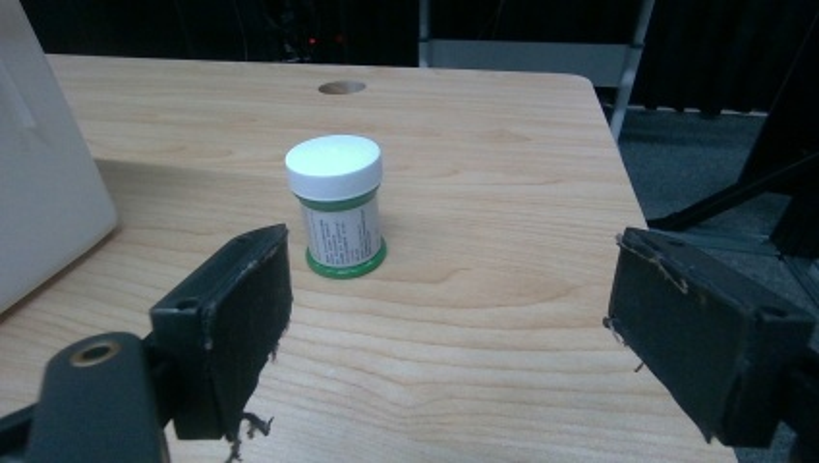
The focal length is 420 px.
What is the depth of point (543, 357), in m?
0.15
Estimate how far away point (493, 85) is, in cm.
41.2
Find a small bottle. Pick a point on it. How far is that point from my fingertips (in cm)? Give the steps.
Where the fingertips would meet: at (441, 263), depth: about 11.2 cm
Small bottle: at (333, 161), depth: about 17.0 cm
Ahead = object depth - fingertip depth = 17.0 - 11.2 = 5.8 cm
Right of the fingertips: about -3.9 cm
Down from the fingertips: about -3.7 cm
Straight-line distance = sqrt(ahead^2 + right^2 + down^2) = sqrt(5.8^2 + (-3.9)^2 + (-3.7)^2) = 7.9 cm
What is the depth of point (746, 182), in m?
1.07
